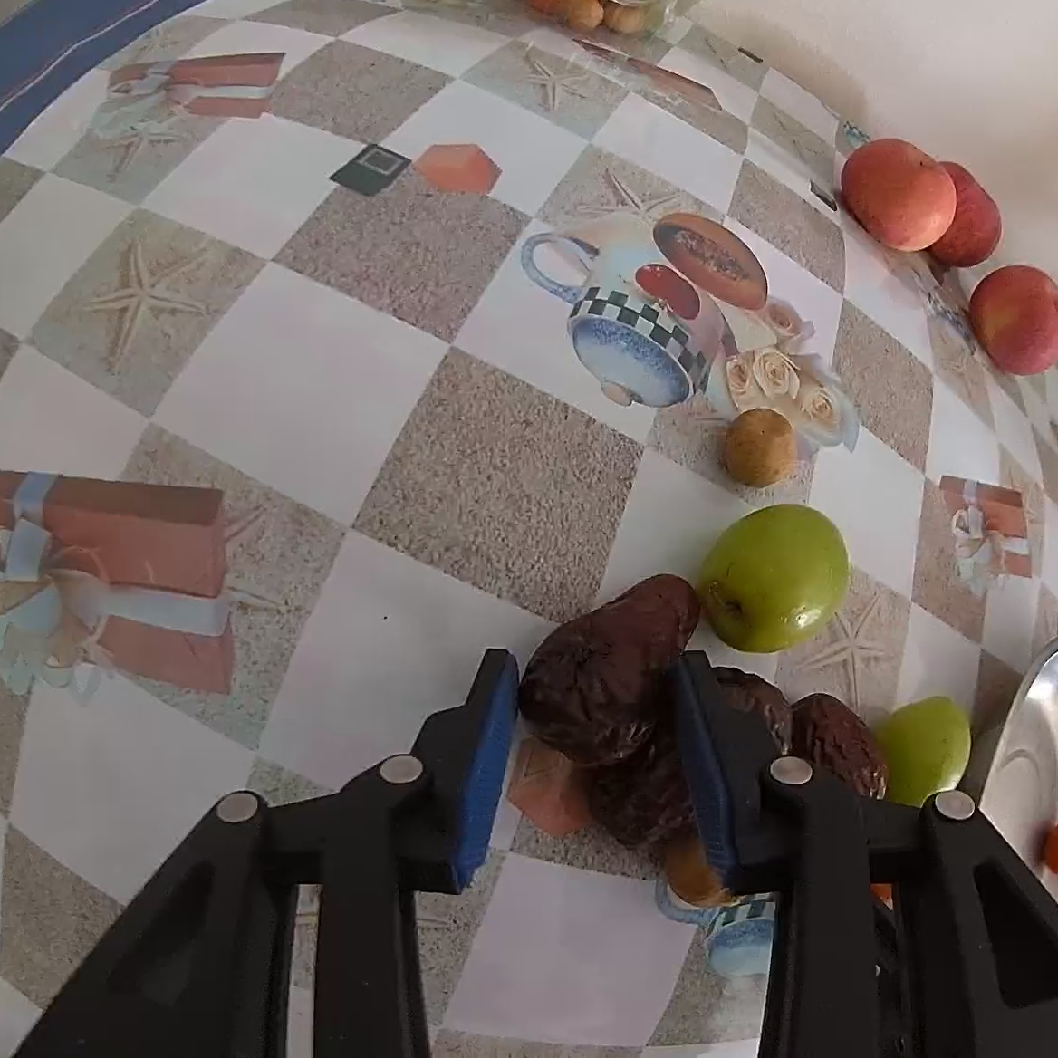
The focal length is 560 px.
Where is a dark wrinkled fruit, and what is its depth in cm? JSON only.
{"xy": [591, 687], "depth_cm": 11.3}
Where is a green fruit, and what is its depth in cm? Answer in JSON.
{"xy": [777, 573], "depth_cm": 13.2}
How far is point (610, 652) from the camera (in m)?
0.118
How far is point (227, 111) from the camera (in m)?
0.136
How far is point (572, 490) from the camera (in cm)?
15.3
